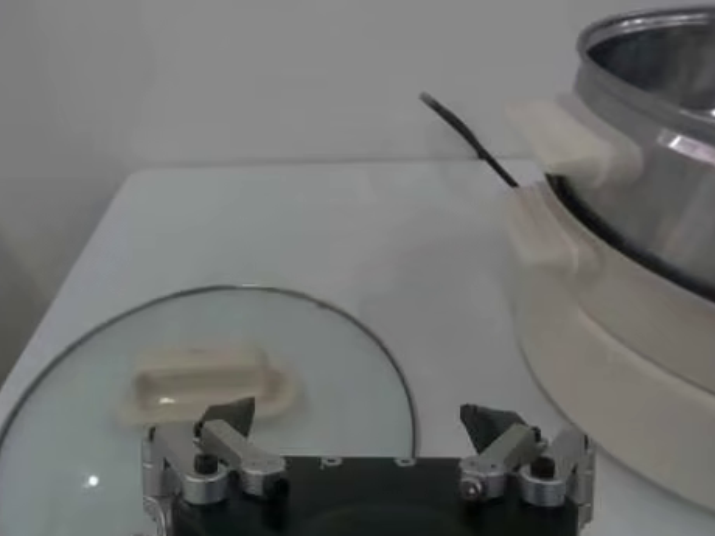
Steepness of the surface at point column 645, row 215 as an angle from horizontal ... 86°
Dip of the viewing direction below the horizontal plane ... 38°
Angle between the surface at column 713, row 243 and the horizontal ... 90°
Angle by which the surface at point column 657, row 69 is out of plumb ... 19°
